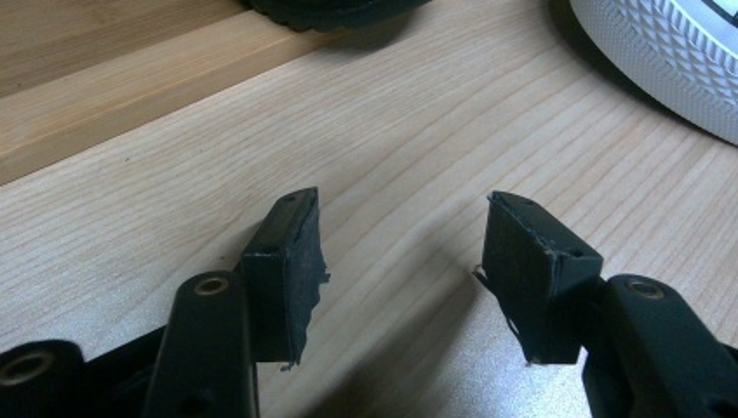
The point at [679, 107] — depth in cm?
Approximately 14.5 cm.
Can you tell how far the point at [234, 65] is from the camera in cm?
Approximately 12.9 cm.
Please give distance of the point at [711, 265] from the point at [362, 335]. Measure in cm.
Approximately 11.7 cm.
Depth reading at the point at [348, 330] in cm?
Approximately 10.2 cm.
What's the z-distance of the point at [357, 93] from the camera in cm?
Approximately 14.1 cm.
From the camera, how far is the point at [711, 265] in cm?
Approximately 12.4 cm.
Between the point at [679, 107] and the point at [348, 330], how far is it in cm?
Approximately 15.2 cm.
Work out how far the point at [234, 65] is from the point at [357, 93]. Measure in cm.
Approximately 4.4 cm.
